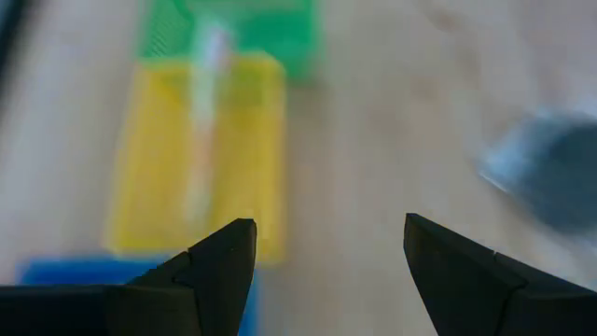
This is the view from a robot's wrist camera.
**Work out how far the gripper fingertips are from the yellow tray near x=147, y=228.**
It measures 17.6 centimeters.

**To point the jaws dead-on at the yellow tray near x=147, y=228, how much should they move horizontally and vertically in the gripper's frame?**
The gripper should go 12.7 centimeters left and 6.4 centimeters down.

